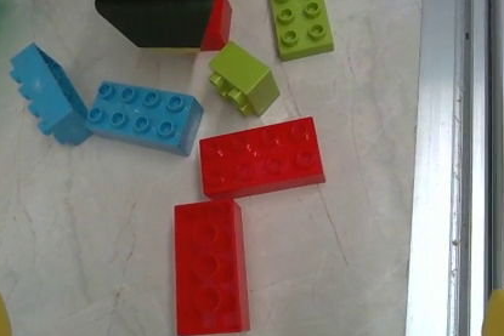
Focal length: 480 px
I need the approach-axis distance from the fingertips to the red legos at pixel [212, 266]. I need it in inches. Something like 4.5 in.
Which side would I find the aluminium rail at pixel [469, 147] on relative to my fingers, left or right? Right!
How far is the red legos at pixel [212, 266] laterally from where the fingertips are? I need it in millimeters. That's 15 mm left.
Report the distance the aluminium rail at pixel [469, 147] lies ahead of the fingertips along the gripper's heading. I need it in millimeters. I'd say 154 mm.
